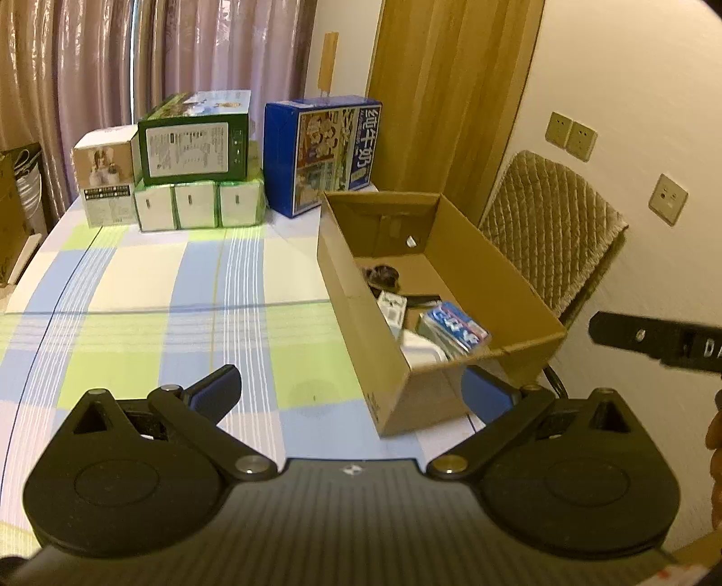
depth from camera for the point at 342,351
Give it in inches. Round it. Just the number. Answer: 17
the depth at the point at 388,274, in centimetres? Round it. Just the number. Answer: 51
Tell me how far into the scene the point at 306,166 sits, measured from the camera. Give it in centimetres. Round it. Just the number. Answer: 62
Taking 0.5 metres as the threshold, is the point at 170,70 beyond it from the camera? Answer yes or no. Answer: yes
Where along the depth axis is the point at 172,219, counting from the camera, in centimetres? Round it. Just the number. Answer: 57
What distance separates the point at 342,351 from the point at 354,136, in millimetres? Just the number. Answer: 486
